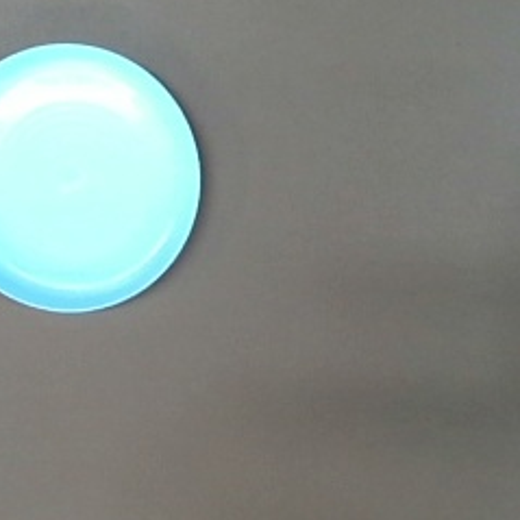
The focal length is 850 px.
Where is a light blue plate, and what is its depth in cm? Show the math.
Pixel: (70, 183)
Edges: (68, 44), (68, 312)
Span in the image = 312 − 44 = 268 px
True span ≈ 18.6 cm
Distance from the camera = focal length × true span ÷ span in the image = 850 × 18.6 ÷ 268 = 59.0 cm
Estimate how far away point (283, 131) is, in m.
0.594
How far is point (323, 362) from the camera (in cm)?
62.2
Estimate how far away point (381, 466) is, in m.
0.633
